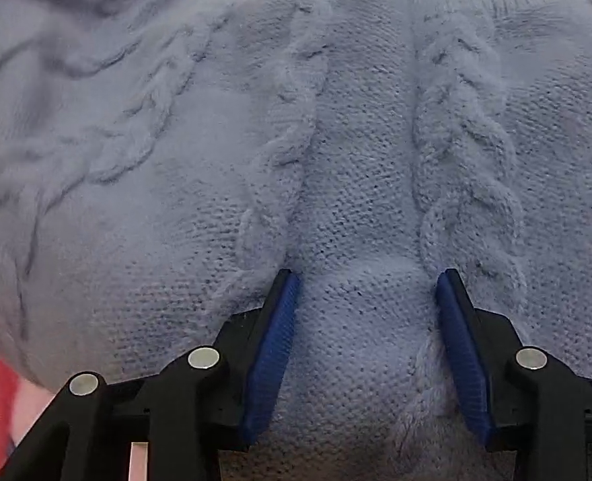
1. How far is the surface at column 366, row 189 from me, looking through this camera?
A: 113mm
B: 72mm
A
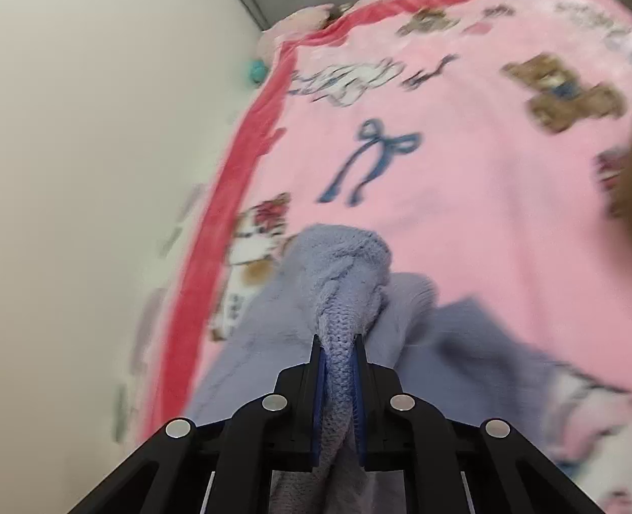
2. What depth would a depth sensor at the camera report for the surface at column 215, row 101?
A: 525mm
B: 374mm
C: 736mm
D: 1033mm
D
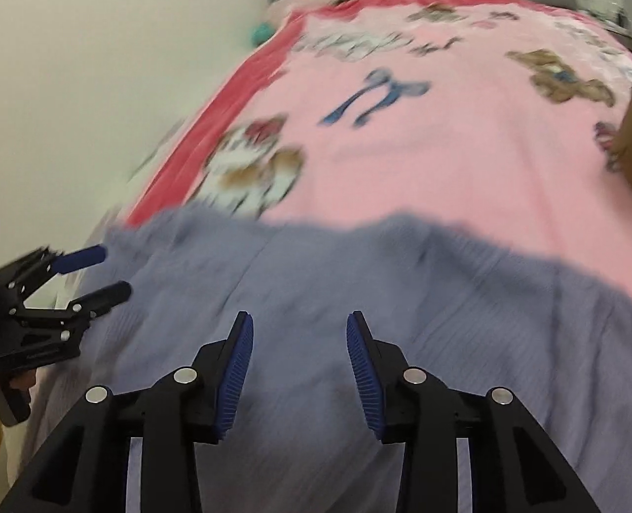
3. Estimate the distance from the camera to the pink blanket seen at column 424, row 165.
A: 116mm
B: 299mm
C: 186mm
B
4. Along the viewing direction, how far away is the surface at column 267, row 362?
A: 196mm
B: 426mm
A
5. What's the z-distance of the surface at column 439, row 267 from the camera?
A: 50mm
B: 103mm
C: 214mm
C
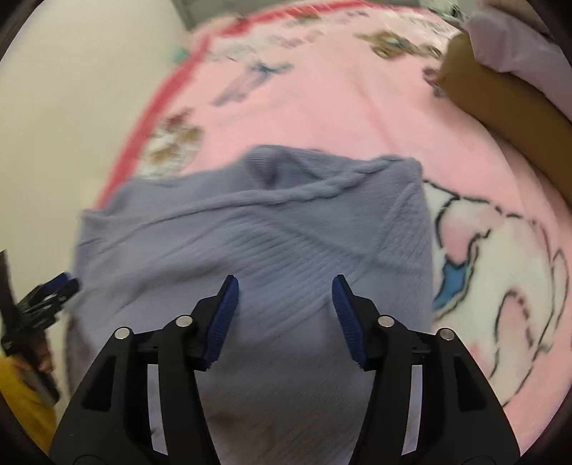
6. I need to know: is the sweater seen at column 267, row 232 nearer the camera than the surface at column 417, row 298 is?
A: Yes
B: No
B
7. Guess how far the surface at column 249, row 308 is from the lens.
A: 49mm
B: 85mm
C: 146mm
C
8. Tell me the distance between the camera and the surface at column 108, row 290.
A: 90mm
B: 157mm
B
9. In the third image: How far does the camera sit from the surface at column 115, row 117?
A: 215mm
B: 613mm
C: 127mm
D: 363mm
B
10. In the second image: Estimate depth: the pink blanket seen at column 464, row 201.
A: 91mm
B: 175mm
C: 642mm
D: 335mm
D
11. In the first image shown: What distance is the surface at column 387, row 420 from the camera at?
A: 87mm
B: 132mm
A
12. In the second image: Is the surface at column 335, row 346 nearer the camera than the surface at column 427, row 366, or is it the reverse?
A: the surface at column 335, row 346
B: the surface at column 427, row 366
A
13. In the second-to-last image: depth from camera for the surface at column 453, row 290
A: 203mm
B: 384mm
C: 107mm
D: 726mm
A
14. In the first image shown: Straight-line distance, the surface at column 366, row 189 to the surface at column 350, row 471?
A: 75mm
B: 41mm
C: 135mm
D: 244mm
A
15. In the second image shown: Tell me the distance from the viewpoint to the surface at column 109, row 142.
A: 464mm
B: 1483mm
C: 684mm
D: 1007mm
C
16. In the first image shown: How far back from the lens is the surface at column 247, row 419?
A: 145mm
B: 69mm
B
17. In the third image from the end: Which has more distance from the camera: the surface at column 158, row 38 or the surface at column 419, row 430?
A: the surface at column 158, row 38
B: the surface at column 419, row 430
A
